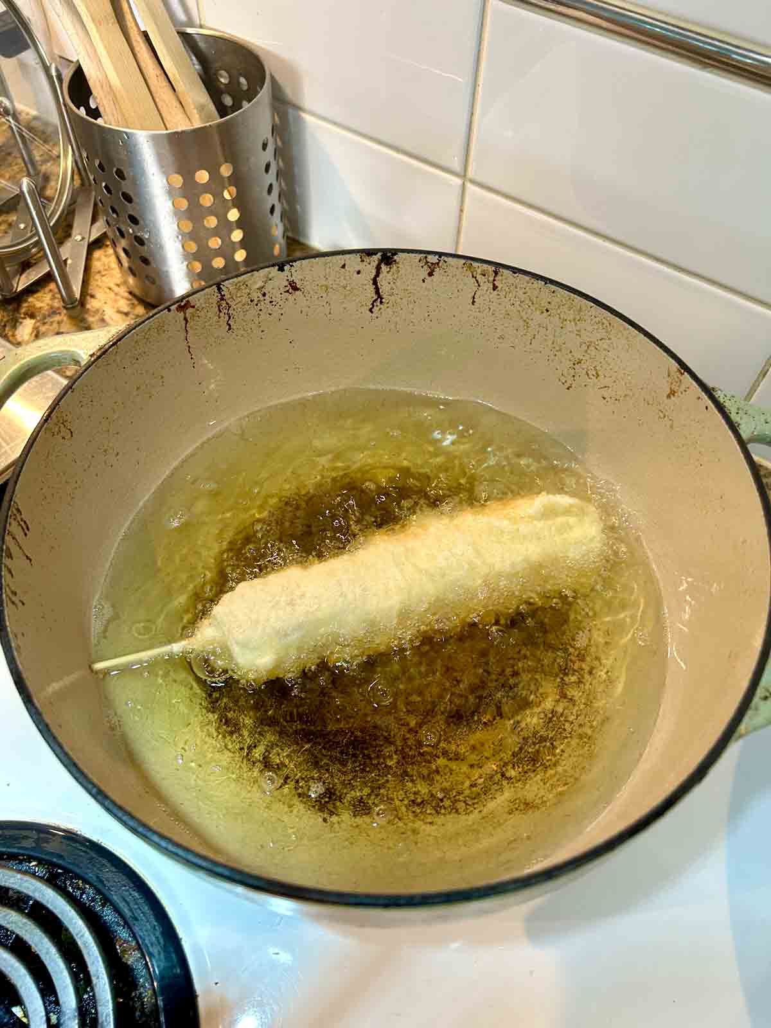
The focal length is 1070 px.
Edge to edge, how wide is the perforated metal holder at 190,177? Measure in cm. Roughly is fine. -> 12
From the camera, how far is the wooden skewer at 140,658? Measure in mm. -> 524
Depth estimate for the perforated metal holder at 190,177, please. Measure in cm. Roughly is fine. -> 59
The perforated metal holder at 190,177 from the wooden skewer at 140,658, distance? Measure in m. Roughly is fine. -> 0.26
